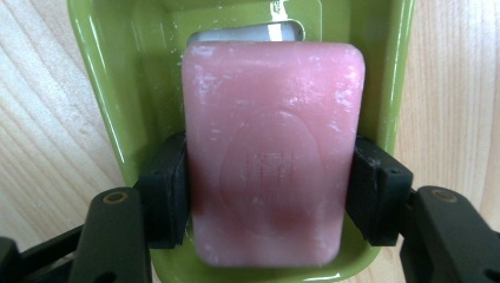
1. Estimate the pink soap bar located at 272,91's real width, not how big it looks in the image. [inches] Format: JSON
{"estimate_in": 2}
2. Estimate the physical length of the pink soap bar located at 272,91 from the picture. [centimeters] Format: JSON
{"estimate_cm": 7}
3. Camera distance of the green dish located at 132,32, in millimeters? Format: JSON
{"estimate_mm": 81}
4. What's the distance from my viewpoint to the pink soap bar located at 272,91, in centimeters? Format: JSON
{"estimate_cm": 7}
